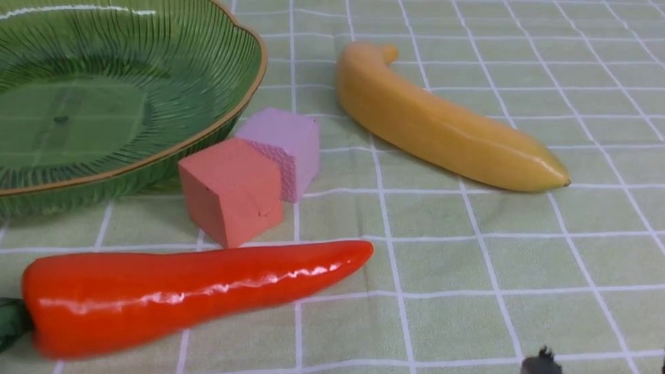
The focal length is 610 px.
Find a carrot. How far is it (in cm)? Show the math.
Position in the image: (108, 300)
Edge pixels: (28, 310), (332, 285)
Size in pixels = √((332 - 28)² + (310 - 285)²) = 305 px
Actual size ≈ 12.0 cm
Distance from the camera = focal length · actual size / size in pixels = 610 · 12.0 / 305 = 24.0 cm
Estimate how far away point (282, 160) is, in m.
0.312
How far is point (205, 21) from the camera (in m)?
0.409
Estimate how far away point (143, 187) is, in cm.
31.3
